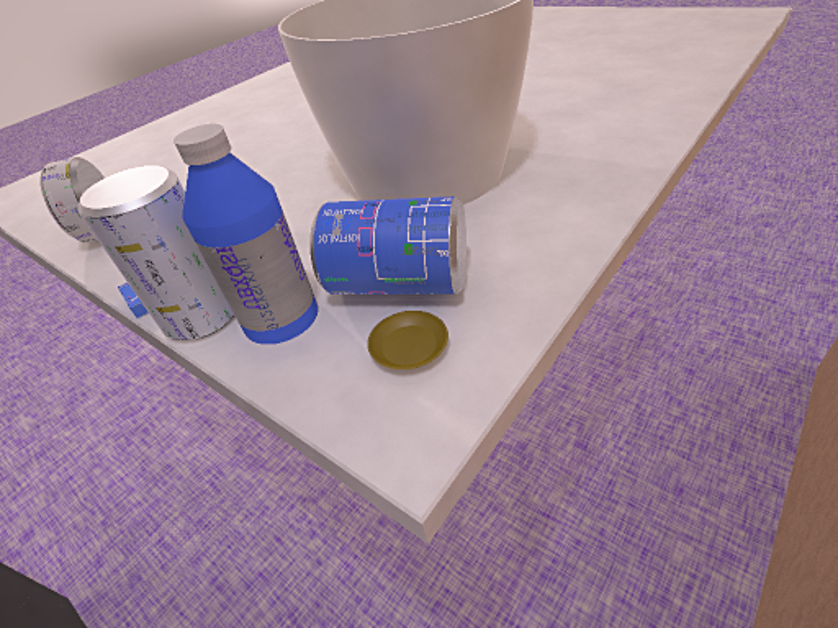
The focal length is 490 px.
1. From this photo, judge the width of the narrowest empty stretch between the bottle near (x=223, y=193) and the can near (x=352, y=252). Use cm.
0.8 cm.
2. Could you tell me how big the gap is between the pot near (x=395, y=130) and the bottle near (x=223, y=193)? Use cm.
11.0 cm.
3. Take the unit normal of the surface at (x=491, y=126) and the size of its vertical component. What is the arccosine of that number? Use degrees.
78°.
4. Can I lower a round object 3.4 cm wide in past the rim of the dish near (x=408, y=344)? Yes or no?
Yes.
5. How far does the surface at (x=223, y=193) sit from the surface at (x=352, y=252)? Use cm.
9.4 cm.
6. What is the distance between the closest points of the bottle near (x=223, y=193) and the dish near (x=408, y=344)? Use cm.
5.7 cm.
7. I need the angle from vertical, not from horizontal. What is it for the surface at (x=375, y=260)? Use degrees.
21°.
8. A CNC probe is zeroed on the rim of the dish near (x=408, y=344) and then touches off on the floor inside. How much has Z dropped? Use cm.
0.7 cm.
